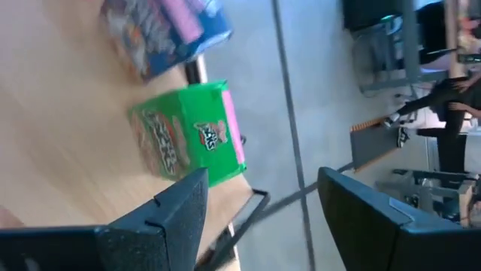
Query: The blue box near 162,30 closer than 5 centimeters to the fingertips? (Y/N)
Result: N
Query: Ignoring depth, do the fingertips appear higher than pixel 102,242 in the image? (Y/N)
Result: Y
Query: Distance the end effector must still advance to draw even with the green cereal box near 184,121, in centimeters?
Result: approximately 7.3 centimeters
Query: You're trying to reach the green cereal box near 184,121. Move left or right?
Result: left
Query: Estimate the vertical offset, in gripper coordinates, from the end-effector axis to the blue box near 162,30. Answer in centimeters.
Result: 6.5 centimeters up
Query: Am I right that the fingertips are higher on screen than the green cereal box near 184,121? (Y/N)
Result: N
